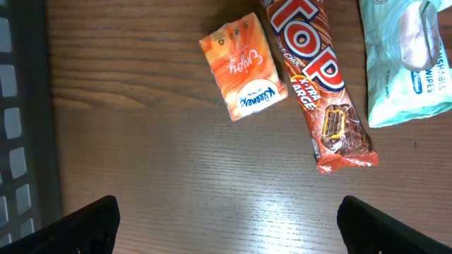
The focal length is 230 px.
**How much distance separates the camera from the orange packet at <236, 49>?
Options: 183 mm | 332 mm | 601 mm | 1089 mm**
183 mm

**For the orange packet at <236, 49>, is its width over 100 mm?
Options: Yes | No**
No

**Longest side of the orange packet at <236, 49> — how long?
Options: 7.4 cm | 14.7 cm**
7.4 cm

